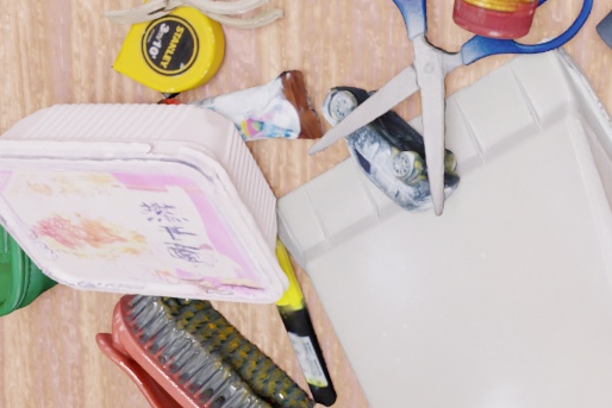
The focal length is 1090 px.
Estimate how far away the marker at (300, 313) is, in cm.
69.0
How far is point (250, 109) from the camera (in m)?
0.635
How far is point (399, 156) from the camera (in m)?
0.582
